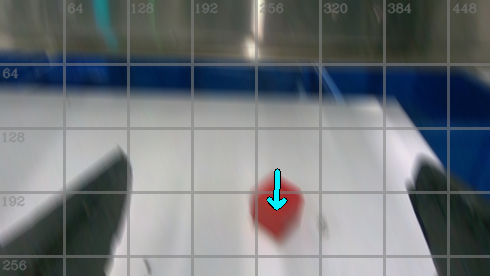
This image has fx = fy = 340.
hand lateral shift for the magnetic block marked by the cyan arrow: right: 0.8 in
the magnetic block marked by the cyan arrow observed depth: 12.1 in
